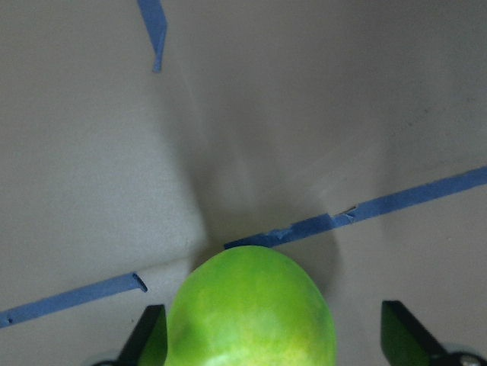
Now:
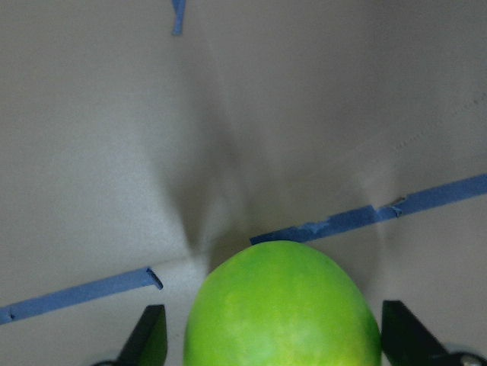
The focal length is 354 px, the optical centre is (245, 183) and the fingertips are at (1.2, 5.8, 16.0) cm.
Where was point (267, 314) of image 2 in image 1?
[232, 305]
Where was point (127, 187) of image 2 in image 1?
[115, 201]
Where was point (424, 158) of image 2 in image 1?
[370, 172]
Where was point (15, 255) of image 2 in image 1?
[14, 263]
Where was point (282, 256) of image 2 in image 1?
[248, 258]
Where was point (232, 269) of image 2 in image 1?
[205, 271]
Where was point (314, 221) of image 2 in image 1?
[279, 228]
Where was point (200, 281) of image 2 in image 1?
[180, 284]
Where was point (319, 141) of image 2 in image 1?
[280, 159]
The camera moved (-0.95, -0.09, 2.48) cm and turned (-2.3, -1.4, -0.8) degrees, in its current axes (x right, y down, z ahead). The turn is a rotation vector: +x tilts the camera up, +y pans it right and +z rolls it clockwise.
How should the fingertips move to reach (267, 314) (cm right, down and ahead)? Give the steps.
Same point in image 1: (232, 305)
Lens distortion: small
With the camera's turn undone = (232, 305) rotated by (2.3, 1.4, 0.8) degrees = (239, 289)
Shift in x = 239 - 267 = -28 px
Pixels from centre = 239 - 245 = -6 px
Depth = (focal length * move right - pixels from centre * move ahead) / shift = (354 * (-0.95) - (-6) * 2.48) / (-28) = (-336.3 - (-14.88)) / (-28) = -321.42 / (-28) = 11.5 cm
Right of the camera = (x - centre x) * depth / focal length = (267 - 245) * 11.5 / 354 = 0.7 cm
Down from the camera = (y - centre y) * depth / focal length = (314 - 183) * 11.5 / 354 = 4.3 cm
From the fingertips = (right, down, depth) - fingertips = (0.7, 4.3, 11.5) - (1.2, 5.8, 16.0) = (-0.5, -1.5, -4.5) cm
Is that point where the fingertips would close? no
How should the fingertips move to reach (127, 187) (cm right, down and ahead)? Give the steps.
Same point in image 1: (115, 201)
Lens distortion: small
With the camera's turn undone = (115, 201) rotated by (2.3, 1.4, 0.8) degrees = (125, 185)
Shift in x = 125 - 127 = -2 px, too small to triangulate
Estimated depth ≈ 16.1 cm
Right of the camera = (x - centre x) * depth / focal length = (127 - 245) * 16.1 / 354 = -5.4 cm
Down from the camera = (y - centre y) * depth / focal length = (187 - 183) * 16.1 / 354 = 0.2 cm
From the fingertips = (right, down, depth) - fingertips = (-5.4, 0.2, 16.1) - (1.2, 5.8, 16.0) = (-6.6, -5.6, 0.1) cm
Is that point where the fingertips would close? no
